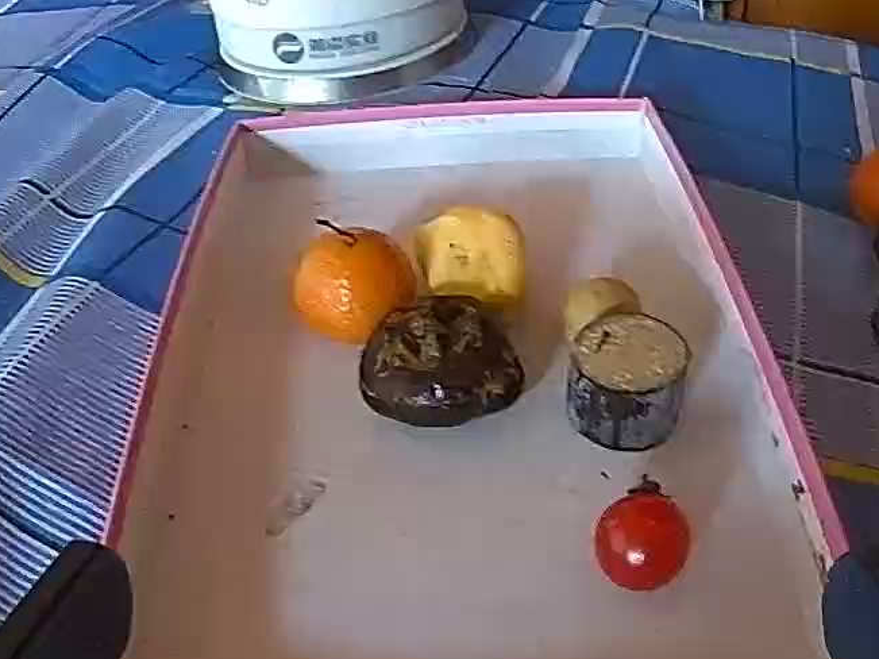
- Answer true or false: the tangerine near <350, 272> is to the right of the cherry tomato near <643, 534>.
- False.
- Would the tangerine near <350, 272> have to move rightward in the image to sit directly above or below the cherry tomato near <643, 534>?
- Yes.
